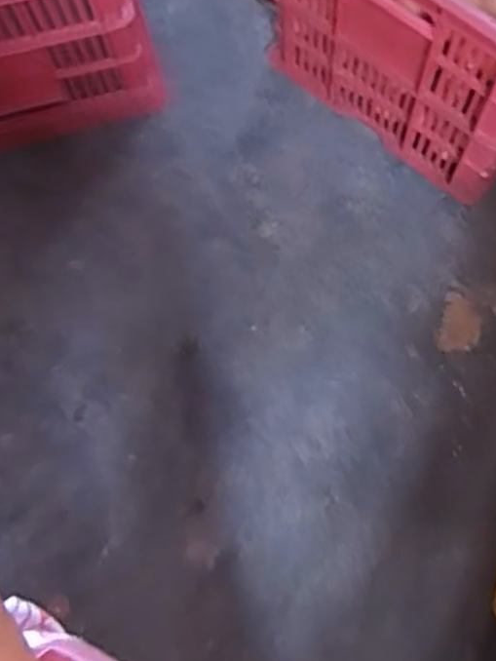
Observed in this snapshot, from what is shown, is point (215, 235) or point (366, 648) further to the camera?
point (215, 235)

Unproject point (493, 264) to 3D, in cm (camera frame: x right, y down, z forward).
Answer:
(27.2, -7.3, 75.0)

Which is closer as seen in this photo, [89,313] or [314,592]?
[314,592]

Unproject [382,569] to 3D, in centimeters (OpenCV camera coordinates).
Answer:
(13.2, 22.9, 68.4)

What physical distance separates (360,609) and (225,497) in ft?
0.540

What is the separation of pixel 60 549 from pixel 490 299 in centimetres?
49.7

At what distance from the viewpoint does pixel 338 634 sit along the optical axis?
2.189ft

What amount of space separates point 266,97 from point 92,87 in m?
0.197

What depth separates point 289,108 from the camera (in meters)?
0.821

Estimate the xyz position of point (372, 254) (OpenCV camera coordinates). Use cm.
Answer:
(13.9, -8.3, 75.9)

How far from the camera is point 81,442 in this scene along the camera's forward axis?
0.723 m

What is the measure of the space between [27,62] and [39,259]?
0.667ft

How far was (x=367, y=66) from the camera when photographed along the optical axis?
706 millimetres

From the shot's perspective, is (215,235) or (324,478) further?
(215,235)

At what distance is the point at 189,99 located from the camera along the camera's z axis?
82.6 centimetres

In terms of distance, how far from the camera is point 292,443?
708 millimetres

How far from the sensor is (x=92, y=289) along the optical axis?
768mm

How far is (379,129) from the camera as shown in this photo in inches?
30.75

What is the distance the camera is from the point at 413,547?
0.687 meters

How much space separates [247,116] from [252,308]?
0.778 ft

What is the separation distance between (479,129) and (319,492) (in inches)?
15.10
